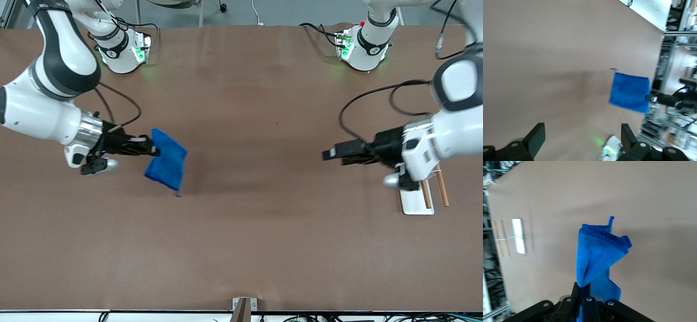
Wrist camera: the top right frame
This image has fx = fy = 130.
Could you tell me the width of the towel located at column 630, row 92?
1. 56.9 cm
2. 7.4 cm
3. 14.7 cm
4. 28.9 cm
=> 3
Checking: how far is the towel located at column 630, row 92 from my camera right now?
1. 55.1 cm
2. 27.0 cm
=> 1
